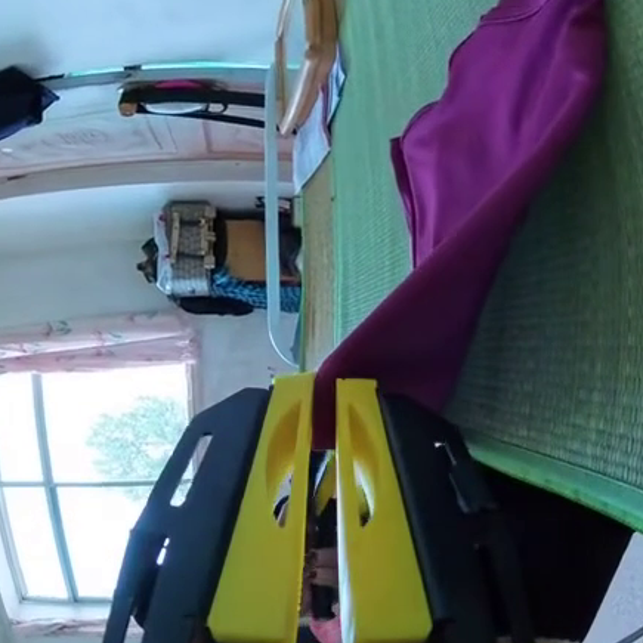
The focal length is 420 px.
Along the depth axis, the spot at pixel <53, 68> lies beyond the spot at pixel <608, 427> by 1.12 m.
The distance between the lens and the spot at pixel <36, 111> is 1.37 m.
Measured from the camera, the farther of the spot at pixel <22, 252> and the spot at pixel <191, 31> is the spot at pixel <22, 252>.
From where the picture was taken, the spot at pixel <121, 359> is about 3.73 m away.
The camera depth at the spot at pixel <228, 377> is 3.98 m.
